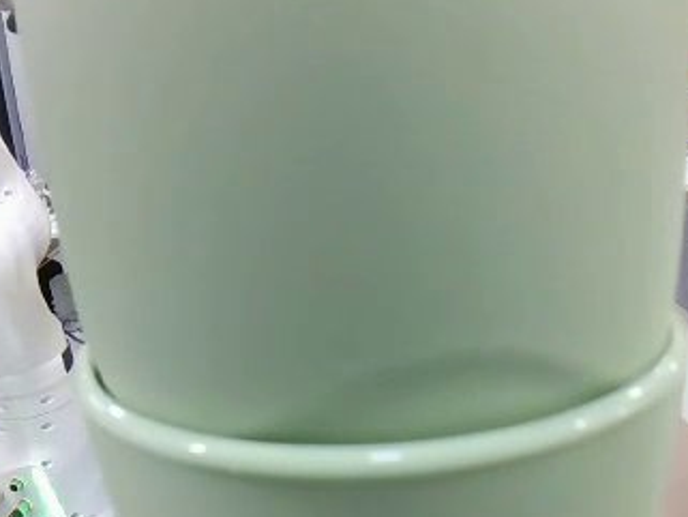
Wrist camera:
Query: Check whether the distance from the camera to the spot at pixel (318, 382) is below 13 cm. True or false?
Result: true
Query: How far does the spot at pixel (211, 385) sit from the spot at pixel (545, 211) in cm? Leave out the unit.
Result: 3.2
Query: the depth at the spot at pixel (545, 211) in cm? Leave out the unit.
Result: 6.2
